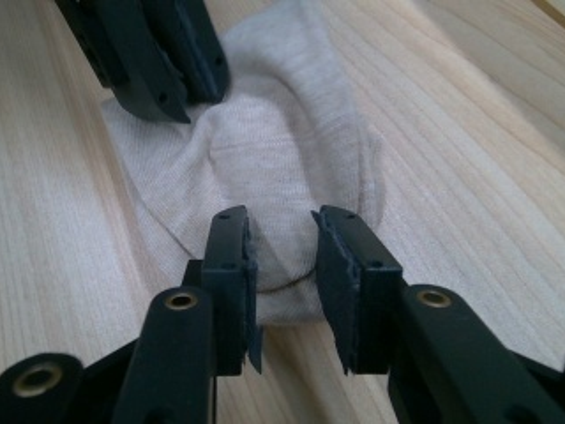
> Which is the closer of the two, point column 375, row 370 or point column 415, row 193?
Point column 375, row 370
> What is the depth value of point column 410, row 204? Round it.
About 13 centimetres
> What's nearer the camera in this picture, point column 45, row 122 or point column 76, row 304?
Point column 76, row 304
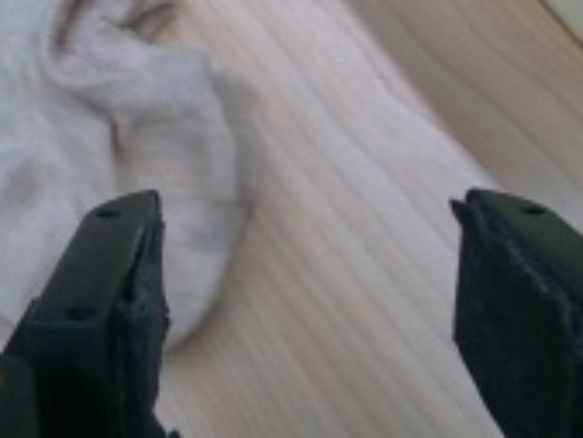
> Which is the closer of the two, point column 422, row 74 or point column 367, row 425?
Point column 367, row 425
> What is the depth value of point column 360, row 198? Round it.
About 18 centimetres
